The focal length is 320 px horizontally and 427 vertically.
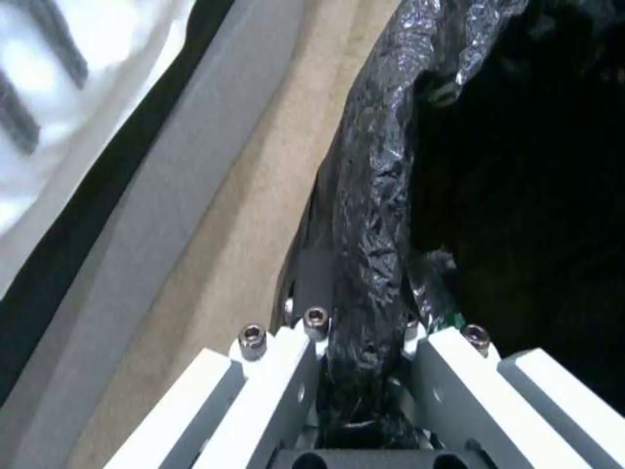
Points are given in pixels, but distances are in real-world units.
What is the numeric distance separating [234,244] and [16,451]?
348 mm

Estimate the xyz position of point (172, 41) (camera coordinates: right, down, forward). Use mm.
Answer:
(-166, -172, 368)

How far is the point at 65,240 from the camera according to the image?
0.334 meters

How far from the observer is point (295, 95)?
2.445 feet

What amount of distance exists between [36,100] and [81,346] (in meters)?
0.293

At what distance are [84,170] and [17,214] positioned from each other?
0.074m

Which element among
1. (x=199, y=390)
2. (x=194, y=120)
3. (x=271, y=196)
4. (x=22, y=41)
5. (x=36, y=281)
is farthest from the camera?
(x=271, y=196)

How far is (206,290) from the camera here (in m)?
0.556

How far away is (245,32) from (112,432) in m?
0.547

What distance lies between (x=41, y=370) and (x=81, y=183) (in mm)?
189

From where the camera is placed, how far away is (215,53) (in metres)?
0.527

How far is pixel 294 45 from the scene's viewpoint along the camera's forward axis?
806mm

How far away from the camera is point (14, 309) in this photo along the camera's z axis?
291mm

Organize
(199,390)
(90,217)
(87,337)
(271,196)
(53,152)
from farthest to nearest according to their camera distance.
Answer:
(271,196) > (87,337) > (90,217) > (53,152) > (199,390)

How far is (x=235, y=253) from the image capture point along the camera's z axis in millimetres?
583

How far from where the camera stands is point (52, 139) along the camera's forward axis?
0.253m

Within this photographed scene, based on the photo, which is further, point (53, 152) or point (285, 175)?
point (285, 175)

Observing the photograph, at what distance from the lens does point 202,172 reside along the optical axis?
22.59 inches

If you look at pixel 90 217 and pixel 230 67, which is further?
pixel 230 67

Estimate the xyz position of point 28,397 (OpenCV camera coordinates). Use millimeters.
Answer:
(-343, 142, 378)

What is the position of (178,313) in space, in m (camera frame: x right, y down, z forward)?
(-0.233, 0.096, 0.543)

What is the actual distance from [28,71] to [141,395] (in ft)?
1.264

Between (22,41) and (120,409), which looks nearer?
(22,41)
